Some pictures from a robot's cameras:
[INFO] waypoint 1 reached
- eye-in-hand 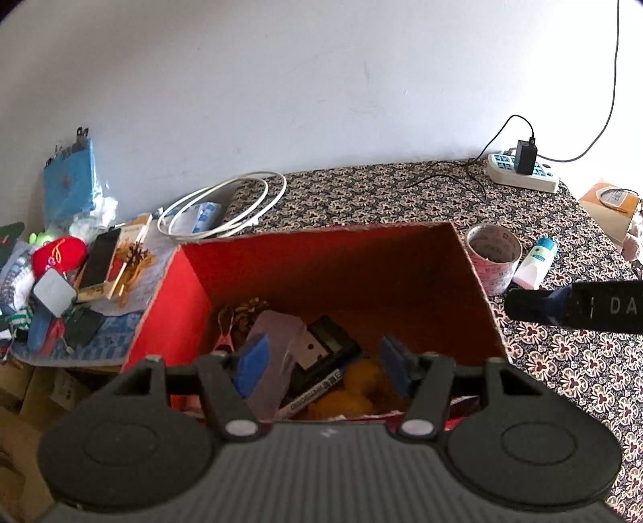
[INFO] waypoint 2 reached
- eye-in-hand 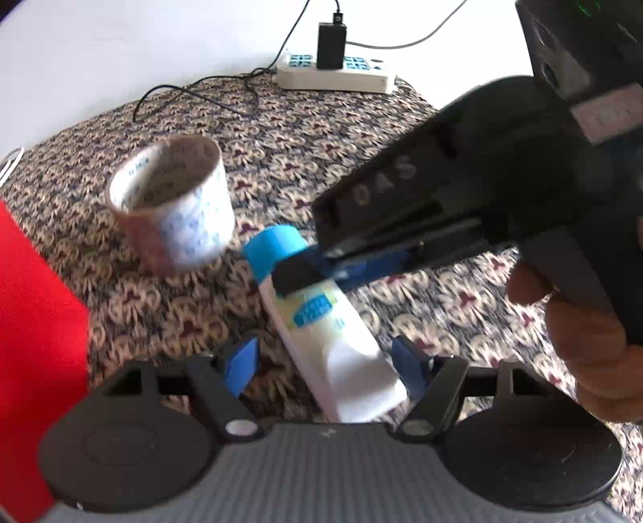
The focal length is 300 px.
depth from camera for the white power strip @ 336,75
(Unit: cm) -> Around 34.3 centimetres
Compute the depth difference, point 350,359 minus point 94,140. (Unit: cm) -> Around -15.5 centimetres
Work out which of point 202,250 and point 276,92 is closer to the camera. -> Point 202,250
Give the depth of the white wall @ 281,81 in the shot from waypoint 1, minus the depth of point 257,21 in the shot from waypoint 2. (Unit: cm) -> 17.9 centimetres
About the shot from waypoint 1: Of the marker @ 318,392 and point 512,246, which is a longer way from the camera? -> Point 512,246
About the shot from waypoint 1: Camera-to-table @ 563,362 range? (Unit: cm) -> Around 27.3 centimetres
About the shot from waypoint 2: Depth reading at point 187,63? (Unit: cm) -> Around 35.5 centimetres
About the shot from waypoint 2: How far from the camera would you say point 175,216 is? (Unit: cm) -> Around 14.4 centimetres
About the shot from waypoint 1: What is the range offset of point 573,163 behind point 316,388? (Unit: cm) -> Around 32.2 centimetres
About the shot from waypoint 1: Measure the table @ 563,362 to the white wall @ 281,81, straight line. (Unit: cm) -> Around 68.4 centimetres
